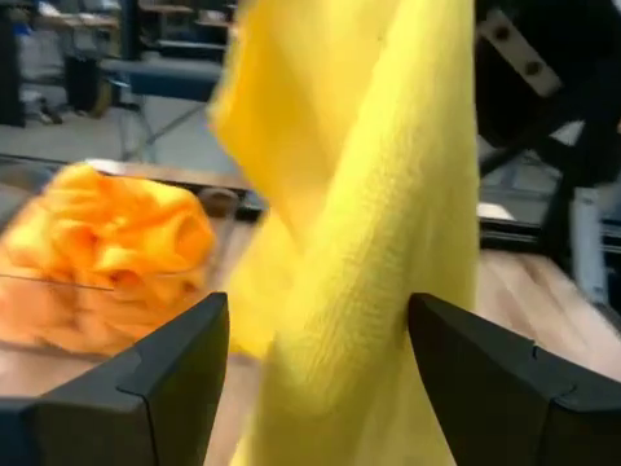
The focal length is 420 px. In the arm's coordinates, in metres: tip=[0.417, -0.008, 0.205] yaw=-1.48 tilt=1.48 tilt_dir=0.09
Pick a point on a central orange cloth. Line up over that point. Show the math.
Central orange cloth: at (93, 267)
Going straight down, the gripper lands at: (321, 309)
Error right in the image ≈ -0.139 m
Error up in the image ≈ 0.171 m
Image right, in the arm's axes = (cos(yaw), sin(yaw)) = (cos(-1.48), sin(-1.48)) = (0.091, -0.996)
Image up, in the arm's axes = (-sin(yaw), cos(yaw)) = (0.996, 0.091)
Move = error right * image right + error up * image up = -0.139 * (0.091, -0.996) + 0.171 * (0.996, 0.091) = (0.158, 0.154) m
Goal = tip + move = (0.417, -0.008) + (0.158, 0.154) = (0.575, 0.146) m
Length of the move = sqrt(0.158^2 + 0.154^2) = 0.221 m
Lined up before moving (within 0.02 m)? 0.221 >= 0.02, so no
